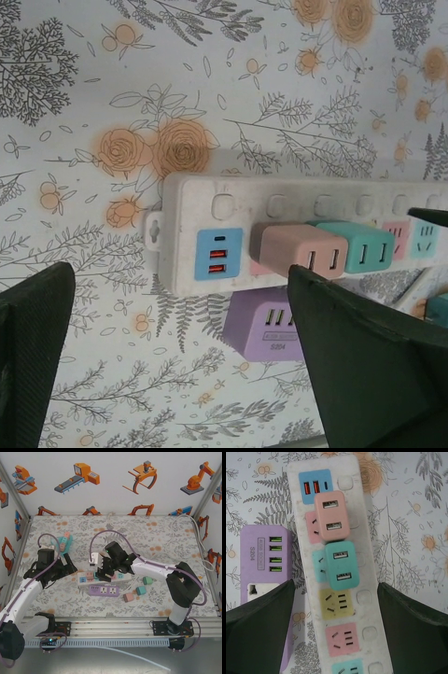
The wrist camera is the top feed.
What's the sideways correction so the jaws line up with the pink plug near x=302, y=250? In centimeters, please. 6.9 cm to the right
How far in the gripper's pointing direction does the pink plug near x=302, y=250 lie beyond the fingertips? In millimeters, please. 40 mm
